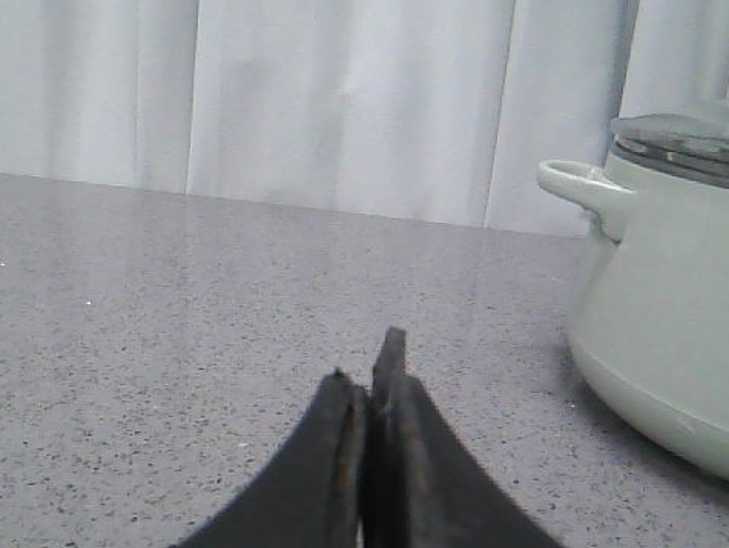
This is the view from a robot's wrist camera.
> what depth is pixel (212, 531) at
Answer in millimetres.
About 73 mm from the camera.
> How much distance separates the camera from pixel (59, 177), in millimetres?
Depth: 804 mm.
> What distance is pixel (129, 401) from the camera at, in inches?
Depth: 14.1 in.
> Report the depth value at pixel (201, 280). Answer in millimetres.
Estimated at 541 mm.
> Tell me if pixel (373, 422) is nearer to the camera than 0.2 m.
yep
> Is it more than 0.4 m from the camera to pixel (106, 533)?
nope
